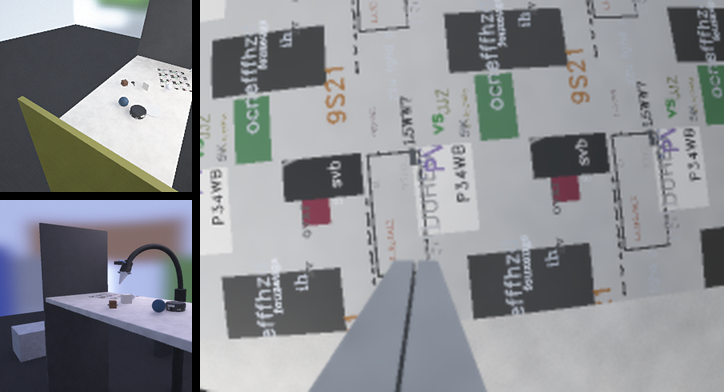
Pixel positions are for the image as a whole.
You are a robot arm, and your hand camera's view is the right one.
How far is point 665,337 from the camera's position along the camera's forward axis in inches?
8.67

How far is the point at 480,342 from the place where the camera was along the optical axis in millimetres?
216

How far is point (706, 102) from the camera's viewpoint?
0.752ft

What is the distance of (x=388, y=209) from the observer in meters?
0.218

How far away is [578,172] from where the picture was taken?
223mm

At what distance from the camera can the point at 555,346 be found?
0.217 meters

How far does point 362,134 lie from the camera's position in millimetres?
219

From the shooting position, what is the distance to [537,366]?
21.6cm

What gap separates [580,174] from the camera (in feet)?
0.732
